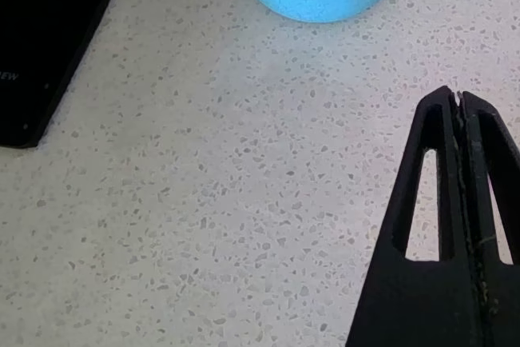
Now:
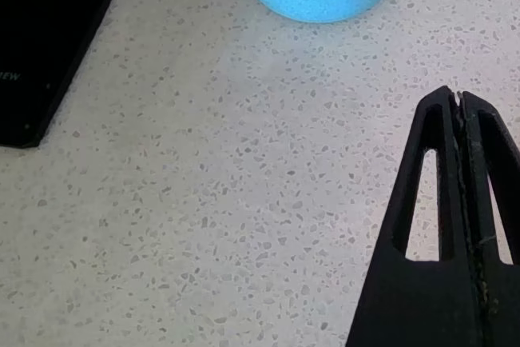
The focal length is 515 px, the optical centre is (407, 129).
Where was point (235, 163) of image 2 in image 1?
[234, 163]
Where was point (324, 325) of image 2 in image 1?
[324, 326]
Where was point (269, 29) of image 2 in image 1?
[268, 28]
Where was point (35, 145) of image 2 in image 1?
[33, 145]
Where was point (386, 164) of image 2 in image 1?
[385, 164]
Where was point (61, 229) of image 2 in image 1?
[60, 229]
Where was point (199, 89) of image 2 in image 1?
[198, 89]
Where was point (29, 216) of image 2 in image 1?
[28, 216]
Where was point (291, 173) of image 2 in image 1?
[290, 174]
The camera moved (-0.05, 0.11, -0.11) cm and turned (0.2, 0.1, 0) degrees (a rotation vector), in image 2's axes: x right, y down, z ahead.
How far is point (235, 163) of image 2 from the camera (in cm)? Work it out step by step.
Same point in image 1: (234, 163)
Lens distortion: small
Corrected for the turn = (234, 163) rotated by (-0.2, -0.1, 0) degrees = (233, 165)
Parallax in x = 233 − 235 = -2 px, too small to triangulate
Estimated depth ≈ 30.2 cm
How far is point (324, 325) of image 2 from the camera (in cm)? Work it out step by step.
Same point in image 1: (324, 326)
Lens distortion: small
Corrected for the turn = (324, 326) rotated by (-0.2, -0.1, 0) degrees = (323, 328)
Parallax in y = 328 − 325 = 3 px, too small to triangulate
Estimated depth ≈ 26.3 cm
